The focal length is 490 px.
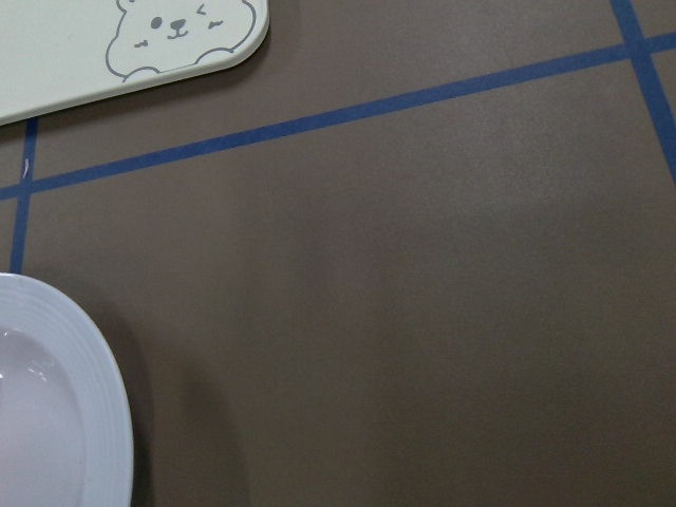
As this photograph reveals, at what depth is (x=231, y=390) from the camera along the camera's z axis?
0.863 feet

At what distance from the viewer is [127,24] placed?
1.178ft

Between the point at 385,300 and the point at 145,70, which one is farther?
the point at 145,70

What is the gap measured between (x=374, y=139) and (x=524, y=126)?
3.26 inches

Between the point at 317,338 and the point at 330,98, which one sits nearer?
the point at 317,338

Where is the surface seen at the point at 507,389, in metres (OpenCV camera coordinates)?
(0.080, 0.065, 0.231)

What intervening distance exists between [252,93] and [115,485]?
23.5 centimetres

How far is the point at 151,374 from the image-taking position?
0.907ft

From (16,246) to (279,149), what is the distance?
191 millimetres

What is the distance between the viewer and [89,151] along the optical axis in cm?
33.5

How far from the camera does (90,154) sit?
33.4 cm

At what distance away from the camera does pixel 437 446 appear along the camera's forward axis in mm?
231

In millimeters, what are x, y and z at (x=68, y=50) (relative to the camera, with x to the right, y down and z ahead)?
(-204, -152, 366)

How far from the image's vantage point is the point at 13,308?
0.27 metres

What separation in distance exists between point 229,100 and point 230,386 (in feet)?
0.59

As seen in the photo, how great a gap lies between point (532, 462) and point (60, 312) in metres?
0.25

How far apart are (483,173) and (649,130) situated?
8.5 centimetres

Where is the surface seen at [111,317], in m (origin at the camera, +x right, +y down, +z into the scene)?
(-0.137, 0.039, 0.293)

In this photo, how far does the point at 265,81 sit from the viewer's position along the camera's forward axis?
316 mm

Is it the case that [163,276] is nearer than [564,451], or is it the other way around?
[564,451]

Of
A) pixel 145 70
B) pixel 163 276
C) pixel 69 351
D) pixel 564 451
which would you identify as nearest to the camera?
pixel 564 451

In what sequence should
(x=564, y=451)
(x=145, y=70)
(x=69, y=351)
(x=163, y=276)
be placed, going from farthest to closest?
(x=145, y=70) > (x=163, y=276) > (x=69, y=351) > (x=564, y=451)

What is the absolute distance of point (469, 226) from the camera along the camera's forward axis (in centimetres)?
25.8
